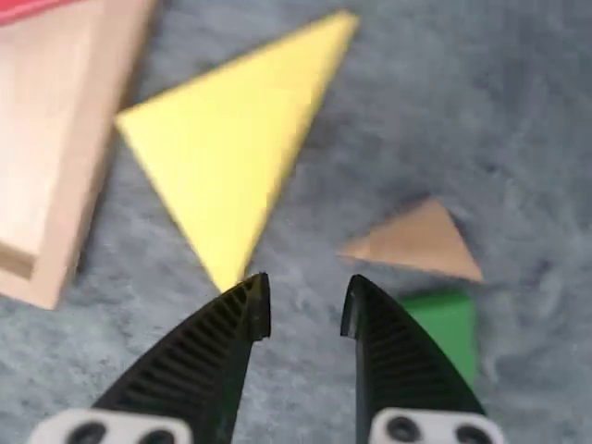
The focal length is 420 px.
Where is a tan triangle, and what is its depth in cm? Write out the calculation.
Location: (413, 242)
Endpoints: (410, 268), (424, 198)
Size in the image = √((424 − 410)² + (268 − 198)²) = 71 px
True size ≈ 2.4 cm
Depth = focal length × true size ÷ size in the image = 420 × 2.4 ÷ 71 = 14.2 cm
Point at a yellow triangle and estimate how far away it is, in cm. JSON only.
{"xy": [232, 157], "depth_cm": 13.0}
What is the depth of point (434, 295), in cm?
14.9
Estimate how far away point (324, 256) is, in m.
0.146
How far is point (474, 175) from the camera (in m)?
0.133
